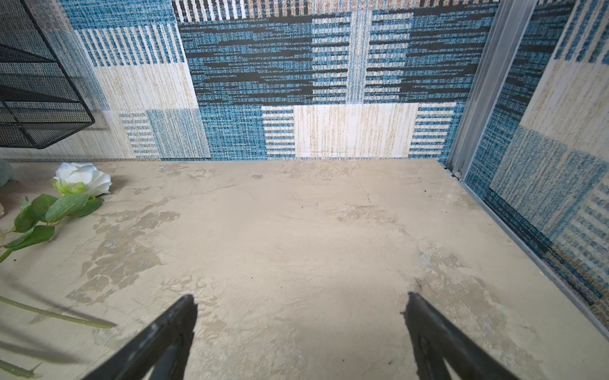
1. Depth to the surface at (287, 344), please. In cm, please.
~18.9 cm
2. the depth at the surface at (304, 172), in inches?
~17.0 in
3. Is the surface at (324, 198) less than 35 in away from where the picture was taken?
yep
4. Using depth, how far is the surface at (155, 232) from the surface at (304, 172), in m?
~0.266 m
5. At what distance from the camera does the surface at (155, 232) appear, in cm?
~31.0 cm
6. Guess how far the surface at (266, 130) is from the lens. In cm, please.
~48.5 cm
